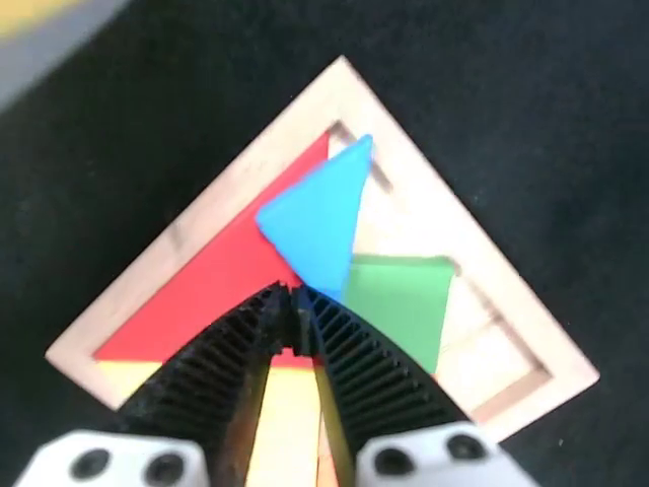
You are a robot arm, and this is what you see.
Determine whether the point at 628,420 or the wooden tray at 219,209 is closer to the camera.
wooden tray at 219,209

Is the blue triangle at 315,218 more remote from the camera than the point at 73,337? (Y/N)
N.

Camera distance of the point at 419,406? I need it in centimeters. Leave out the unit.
8.8

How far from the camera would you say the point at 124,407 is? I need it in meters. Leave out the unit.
0.085

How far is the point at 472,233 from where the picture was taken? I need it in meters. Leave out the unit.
0.131

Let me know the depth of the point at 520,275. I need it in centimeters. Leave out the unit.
14.1

